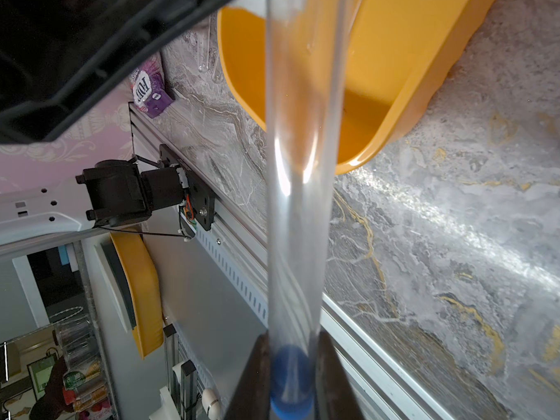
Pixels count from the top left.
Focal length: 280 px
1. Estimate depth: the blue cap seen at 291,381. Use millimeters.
87 millimeters.
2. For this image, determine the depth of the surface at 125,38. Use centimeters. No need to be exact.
6 centimeters.
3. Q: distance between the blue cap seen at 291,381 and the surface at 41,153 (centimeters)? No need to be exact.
76 centimeters.
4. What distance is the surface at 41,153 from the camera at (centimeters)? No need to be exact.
62 centimeters.
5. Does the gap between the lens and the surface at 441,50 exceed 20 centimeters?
No.
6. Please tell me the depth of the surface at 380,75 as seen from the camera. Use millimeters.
184 millimeters.
